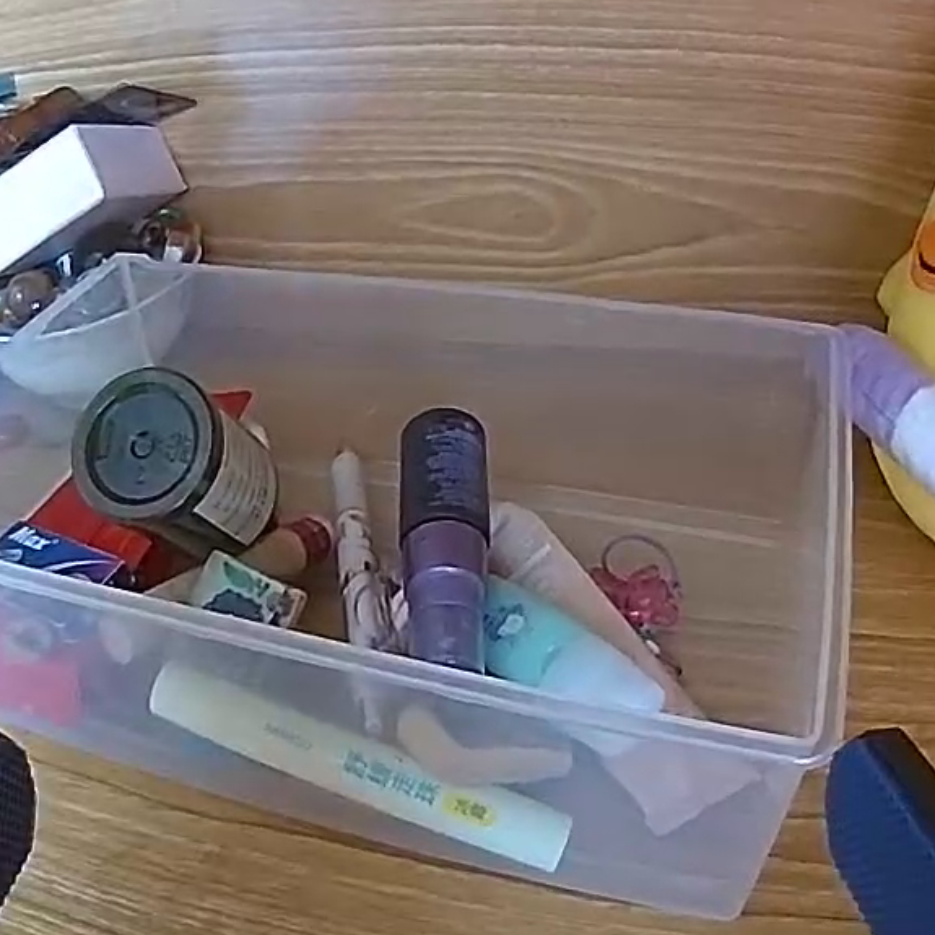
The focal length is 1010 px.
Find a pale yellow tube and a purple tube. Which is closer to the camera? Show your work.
Pale yellow tube: pixel (257, 727), depth: about 22.1 cm
Purple tube: pixel (438, 449), depth: about 29.0 cm
Comparison: 22.1 < 29.0
Closer to the camera: pale yellow tube
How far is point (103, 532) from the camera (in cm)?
29.3
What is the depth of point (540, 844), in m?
0.21
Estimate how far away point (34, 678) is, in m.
0.25
